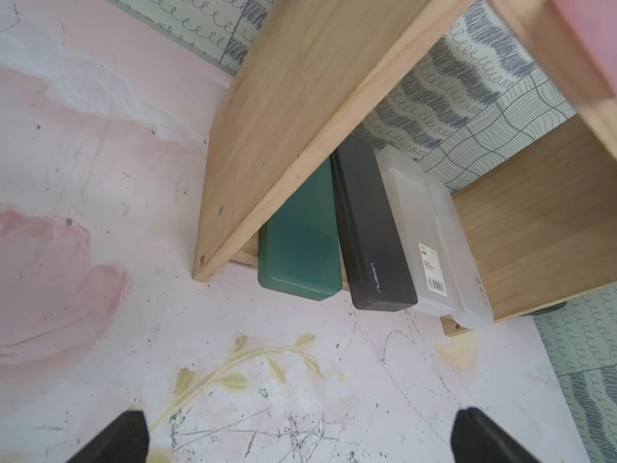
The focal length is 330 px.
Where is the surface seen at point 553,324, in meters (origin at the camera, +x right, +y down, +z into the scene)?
(0.566, 0.202, 0.764)

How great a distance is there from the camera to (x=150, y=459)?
21.4 cm

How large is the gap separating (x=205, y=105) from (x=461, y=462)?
41.1 centimetres

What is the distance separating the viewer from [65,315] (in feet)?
0.73

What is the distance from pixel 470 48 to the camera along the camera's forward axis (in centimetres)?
50.0

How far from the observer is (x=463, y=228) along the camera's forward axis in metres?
0.52

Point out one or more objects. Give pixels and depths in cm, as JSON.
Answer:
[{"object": "black case", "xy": [374, 242], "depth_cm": 32.7}, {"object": "barcode label", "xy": [434, 274], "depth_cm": 37.0}, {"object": "dark green case", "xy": [299, 242], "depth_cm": 26.6}]

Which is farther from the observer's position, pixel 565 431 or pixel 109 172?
pixel 565 431

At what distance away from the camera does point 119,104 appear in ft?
1.09

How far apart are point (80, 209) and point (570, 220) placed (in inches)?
20.59

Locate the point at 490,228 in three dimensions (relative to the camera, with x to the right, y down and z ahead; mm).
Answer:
(265, -3, 482)

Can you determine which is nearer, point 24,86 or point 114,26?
point 24,86

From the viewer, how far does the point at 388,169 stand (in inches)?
16.80

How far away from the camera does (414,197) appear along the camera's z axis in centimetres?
42.7

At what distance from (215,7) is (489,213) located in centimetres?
46.6

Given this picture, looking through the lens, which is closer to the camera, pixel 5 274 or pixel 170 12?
pixel 5 274

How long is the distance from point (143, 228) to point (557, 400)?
76.1cm

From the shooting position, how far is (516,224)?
1.494 ft
